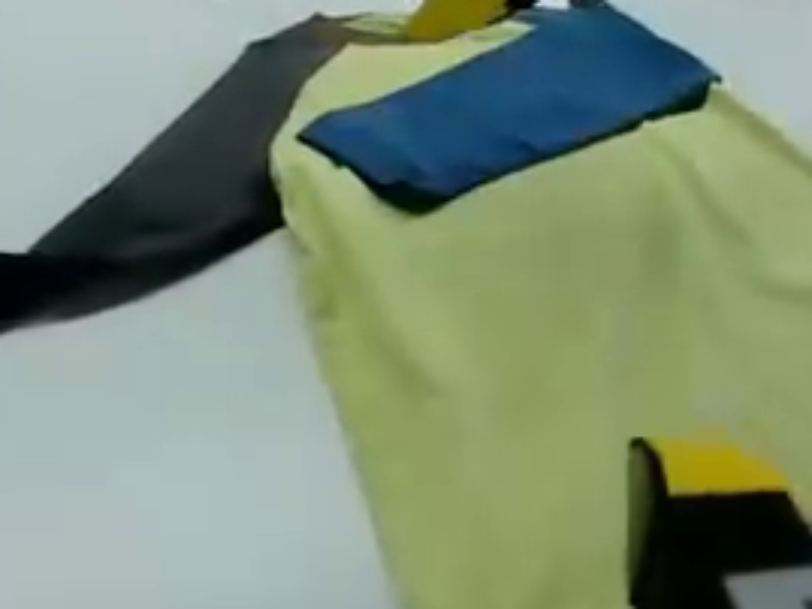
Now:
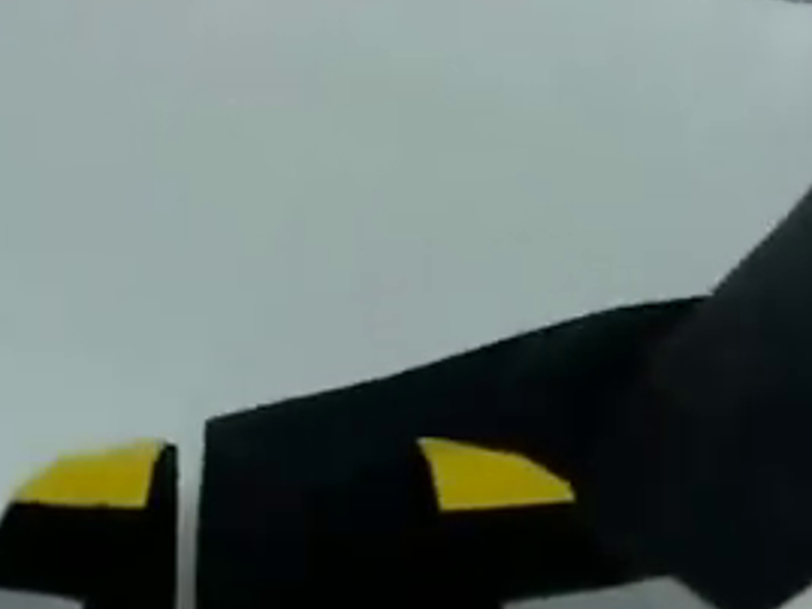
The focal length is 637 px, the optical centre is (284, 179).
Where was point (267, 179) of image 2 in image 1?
out of view
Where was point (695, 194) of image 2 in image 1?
[51, 150]
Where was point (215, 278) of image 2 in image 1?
out of view
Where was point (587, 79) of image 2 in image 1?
[23, 101]
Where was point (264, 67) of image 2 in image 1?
out of view
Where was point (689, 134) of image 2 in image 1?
[71, 116]
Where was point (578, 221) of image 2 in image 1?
out of view
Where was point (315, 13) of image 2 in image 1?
out of view
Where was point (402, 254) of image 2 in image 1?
out of view
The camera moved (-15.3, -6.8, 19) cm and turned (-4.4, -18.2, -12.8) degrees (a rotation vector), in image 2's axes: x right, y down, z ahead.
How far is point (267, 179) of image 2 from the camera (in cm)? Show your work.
In image 1: out of view, so can't triangulate
Estimated depth ≈ 21.0 cm
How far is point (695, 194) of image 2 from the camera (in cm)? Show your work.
In image 1: (51, 150)
Lens distortion: too large to triangulate
Estimated depth ≈ 18.8 cm
